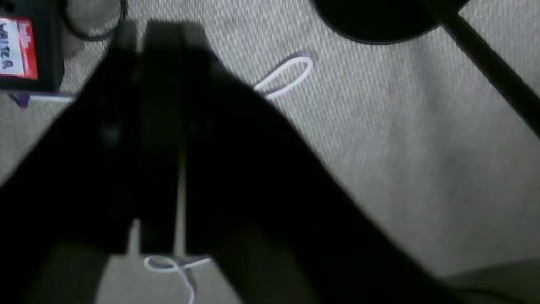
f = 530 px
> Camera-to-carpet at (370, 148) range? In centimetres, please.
86.4 cm from the camera.
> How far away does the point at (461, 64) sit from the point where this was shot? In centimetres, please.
Approximately 78.1 cm.
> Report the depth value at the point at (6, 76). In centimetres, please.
It's about 58.5 cm away.
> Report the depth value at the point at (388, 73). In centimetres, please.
Approximately 77.0 cm.
